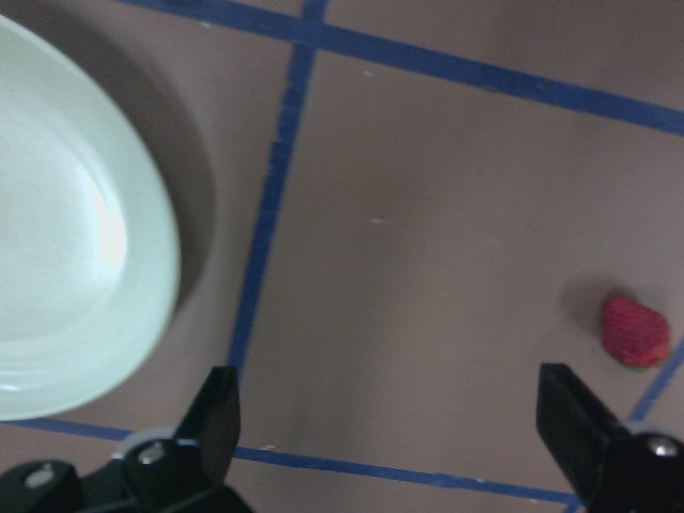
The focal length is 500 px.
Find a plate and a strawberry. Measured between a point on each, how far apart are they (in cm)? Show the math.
Plate: at (91, 259), depth ~ 23.2 cm
Strawberry: at (635, 333), depth ~ 24.5 cm
Gap in the image plane ~ 26.3 cm
Depth gap = 24.5 - 23.2 = 1.3 cm
Distance = sqrt(gap in the image plane**2 + depth gap**2) = sqrt(26.3**2 + 1.3**2) = 26.3 cm
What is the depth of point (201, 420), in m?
0.113
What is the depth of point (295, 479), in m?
0.313
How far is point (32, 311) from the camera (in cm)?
24.5
